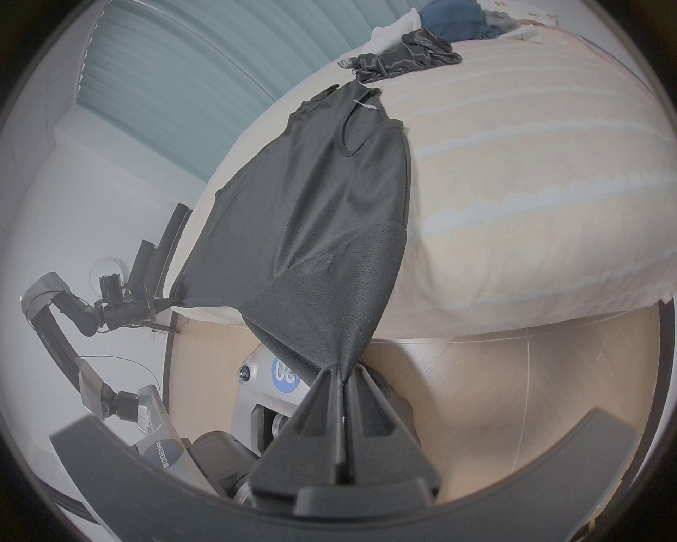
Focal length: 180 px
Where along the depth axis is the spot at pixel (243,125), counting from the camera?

1410mm

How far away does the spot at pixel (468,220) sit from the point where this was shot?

107mm

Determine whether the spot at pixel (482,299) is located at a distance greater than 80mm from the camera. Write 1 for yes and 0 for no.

1

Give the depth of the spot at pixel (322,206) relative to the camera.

184mm

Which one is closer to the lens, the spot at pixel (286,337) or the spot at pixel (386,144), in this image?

The spot at pixel (286,337)

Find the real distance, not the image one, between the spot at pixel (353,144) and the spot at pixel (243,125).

2030mm

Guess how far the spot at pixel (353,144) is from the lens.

199mm

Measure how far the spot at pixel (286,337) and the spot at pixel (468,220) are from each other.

159mm

